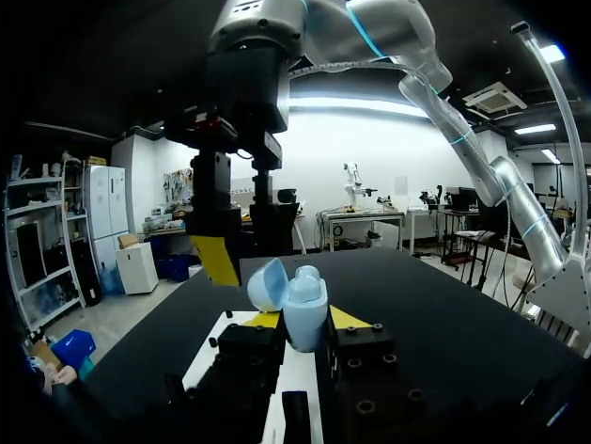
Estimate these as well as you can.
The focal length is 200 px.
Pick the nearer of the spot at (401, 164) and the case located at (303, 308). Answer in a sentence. Of the spot at (401, 164) and the case located at (303, 308), the shallower in depth is the case located at (303, 308).
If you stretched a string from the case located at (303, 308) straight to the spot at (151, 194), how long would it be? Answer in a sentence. The distance separating the case located at (303, 308) and the spot at (151, 194) is roughly 4.1m.
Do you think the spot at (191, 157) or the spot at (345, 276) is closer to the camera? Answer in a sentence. Between the spot at (191, 157) and the spot at (345, 276), the one that comes first in depth is the spot at (345, 276).
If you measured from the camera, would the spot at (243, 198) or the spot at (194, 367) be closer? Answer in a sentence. Depth-wise, of the spot at (243, 198) and the spot at (194, 367), the nearer is the spot at (194, 367).
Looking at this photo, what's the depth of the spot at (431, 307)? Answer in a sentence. The spot at (431, 307) is at a depth of 0.3m.
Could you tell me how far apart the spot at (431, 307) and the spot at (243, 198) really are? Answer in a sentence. distance from the spot at (431, 307) to the spot at (243, 198) is roughly 3.1m
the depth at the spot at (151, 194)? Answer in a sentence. The estimated depth of the spot at (151, 194) from the camera is 3.0m.
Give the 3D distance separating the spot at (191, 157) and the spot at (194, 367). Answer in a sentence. The direct distance between the spot at (191, 157) and the spot at (194, 367) works out to 3.6m.
